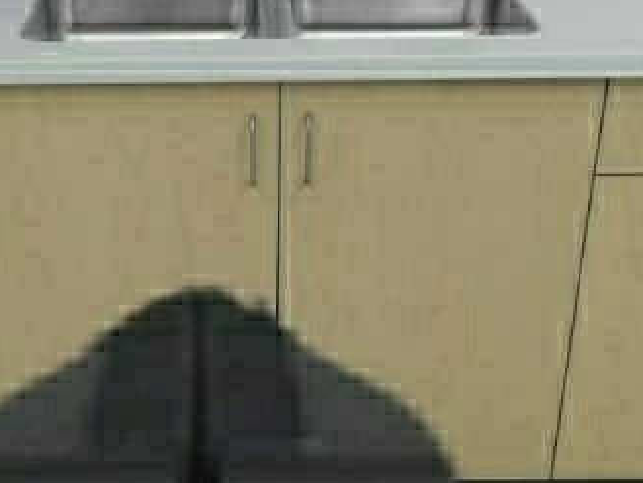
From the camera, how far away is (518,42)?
67.64 inches

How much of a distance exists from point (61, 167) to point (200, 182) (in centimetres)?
18.9

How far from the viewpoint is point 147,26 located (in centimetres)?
206.0

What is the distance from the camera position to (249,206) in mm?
1775

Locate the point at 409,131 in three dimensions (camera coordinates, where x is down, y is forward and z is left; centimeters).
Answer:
(-14.5, 173.4, -11.5)

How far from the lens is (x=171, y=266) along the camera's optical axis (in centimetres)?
181.4

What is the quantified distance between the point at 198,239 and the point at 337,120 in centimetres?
25.8

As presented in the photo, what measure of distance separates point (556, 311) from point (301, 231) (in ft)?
1.260

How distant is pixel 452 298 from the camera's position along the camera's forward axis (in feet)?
6.079

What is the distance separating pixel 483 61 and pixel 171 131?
41.5 centimetres

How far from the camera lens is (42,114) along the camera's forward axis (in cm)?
169.6

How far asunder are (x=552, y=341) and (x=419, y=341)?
19.0 centimetres

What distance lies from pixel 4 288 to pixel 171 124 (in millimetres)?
353

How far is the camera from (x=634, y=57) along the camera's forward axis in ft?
5.538

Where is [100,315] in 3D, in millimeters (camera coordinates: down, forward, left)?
(107, 1841, 316)

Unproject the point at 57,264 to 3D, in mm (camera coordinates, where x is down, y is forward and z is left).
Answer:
(33, 1805, 371)

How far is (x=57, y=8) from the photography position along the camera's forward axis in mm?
2024

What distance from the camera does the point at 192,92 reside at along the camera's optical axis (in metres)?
1.693
